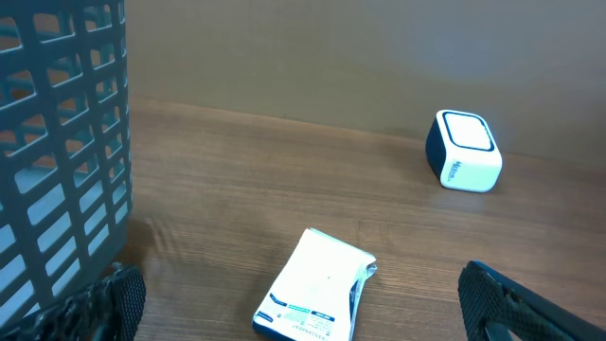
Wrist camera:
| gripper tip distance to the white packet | 17.3 centimetres |
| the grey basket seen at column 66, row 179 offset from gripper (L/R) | 14.6 centimetres left |
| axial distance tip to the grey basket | 9.6 centimetres |
